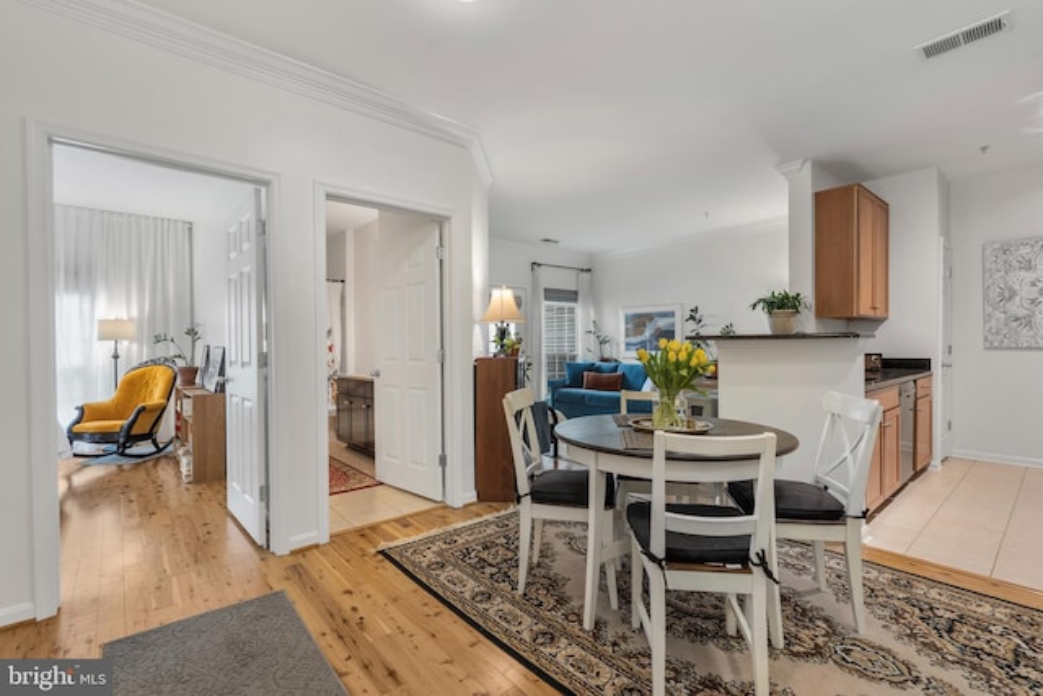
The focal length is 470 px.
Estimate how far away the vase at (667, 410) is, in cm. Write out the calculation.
Edges: (658, 390), (658, 429)
Actual size ≈ 18.1 cm
Size in the image = 429 − 390 = 39 px
Distance from the camera = focal length × actual size ÷ size in the image = 470 × 18.1 ÷ 39 = 218.1 cm
